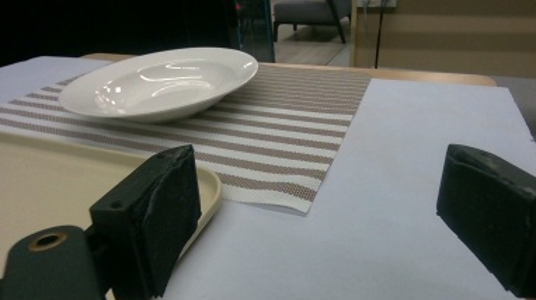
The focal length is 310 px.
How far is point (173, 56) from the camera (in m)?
0.420
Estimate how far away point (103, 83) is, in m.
0.360
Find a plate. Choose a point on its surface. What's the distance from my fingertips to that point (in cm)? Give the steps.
Where the fingertips would meet: at (321, 191), depth ≈ 11.2 cm
Plate: at (160, 80), depth ≈ 40.3 cm
Ahead = object depth - fingertip depth = 40.3 - 11.2 = 29.1 cm
Right of the fingertips ≈ -18.9 cm
Down from the fingertips ≈ -12.6 cm
Straight-line distance = √(ahead² + right² + down²) = √(29.1² + (-18.9)² + (-12.6)²) = 36.9 cm
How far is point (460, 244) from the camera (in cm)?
17.5
